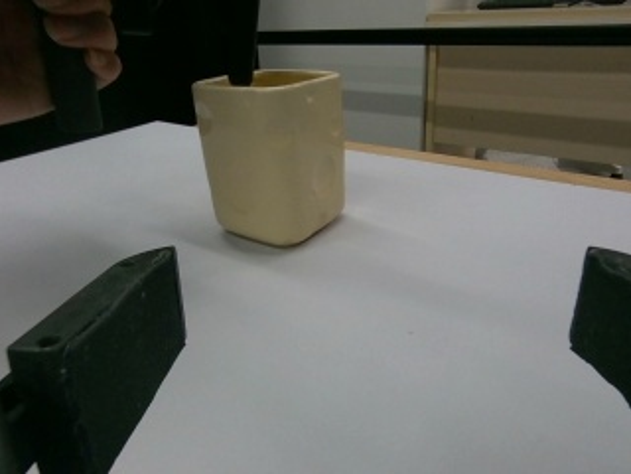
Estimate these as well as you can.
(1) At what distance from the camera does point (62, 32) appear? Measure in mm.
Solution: 234
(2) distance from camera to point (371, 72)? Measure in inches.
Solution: 59.4
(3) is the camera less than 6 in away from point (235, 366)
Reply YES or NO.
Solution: NO
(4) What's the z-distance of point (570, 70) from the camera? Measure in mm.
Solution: 1185
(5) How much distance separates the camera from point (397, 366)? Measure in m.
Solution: 0.200
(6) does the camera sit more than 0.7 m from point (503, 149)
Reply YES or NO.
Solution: YES
